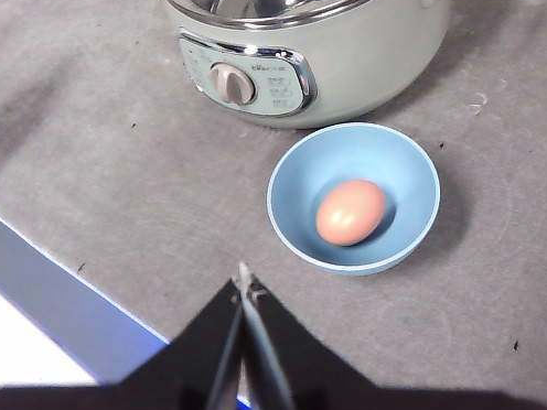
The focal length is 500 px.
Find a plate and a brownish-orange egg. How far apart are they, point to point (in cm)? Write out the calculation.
Plate: pixel (297, 179), depth ≈ 39.1 cm
Brownish-orange egg: pixel (351, 212), depth ≈ 36.3 cm
Offset in the image plane ≈ 4.4 cm
Depth offset = 39.1 - 36.3 = 2.8 cm
Total distance = √(offset in the image plane² + depth offset²) = √(4.4² + 2.8²) = 5.2 cm
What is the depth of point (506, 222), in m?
0.369
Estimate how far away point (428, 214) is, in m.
0.335
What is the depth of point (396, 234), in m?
0.367
